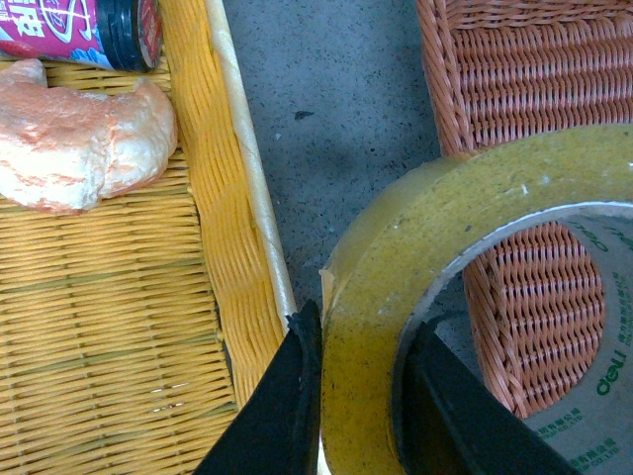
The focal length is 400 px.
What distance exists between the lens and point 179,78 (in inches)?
8.73

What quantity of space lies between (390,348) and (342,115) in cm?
21.7

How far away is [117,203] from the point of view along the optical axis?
0.226 m

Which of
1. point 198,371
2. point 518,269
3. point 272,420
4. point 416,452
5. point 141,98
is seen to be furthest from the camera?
point 518,269

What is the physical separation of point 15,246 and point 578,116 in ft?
1.218

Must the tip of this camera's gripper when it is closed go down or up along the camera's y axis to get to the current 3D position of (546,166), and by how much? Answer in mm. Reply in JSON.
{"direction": "up", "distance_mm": 33}

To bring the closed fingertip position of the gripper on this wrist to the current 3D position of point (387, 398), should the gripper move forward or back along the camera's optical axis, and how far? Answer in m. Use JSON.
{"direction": "back", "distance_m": 0.021}

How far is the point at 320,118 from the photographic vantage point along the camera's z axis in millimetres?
263

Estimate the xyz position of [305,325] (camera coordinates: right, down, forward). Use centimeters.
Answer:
(-0.2, 1.8, 8.7)

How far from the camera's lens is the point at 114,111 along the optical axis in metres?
0.193

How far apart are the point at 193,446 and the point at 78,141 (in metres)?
0.173

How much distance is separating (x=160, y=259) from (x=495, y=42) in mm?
268

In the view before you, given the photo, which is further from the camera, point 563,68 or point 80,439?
point 563,68

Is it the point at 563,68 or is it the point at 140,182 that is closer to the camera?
the point at 140,182

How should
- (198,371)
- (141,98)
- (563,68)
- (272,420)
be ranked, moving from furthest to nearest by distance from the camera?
(563,68) > (198,371) > (141,98) > (272,420)

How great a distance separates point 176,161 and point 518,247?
0.222 m

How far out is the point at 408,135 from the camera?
0.900 ft

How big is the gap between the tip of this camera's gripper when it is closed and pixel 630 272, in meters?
0.079

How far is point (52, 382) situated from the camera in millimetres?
214

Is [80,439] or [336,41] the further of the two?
[336,41]

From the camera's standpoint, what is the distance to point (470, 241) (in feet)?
0.251

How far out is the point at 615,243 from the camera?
10.6 cm

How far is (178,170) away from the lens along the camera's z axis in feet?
0.771

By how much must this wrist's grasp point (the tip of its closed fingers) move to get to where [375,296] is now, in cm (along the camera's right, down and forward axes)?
(0.1, -0.8, -2.4)

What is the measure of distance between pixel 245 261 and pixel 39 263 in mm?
121

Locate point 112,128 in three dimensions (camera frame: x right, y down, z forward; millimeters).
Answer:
(-99, -56, 190)

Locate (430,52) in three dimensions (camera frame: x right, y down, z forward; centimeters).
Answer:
(6.3, -10.4, 21.5)
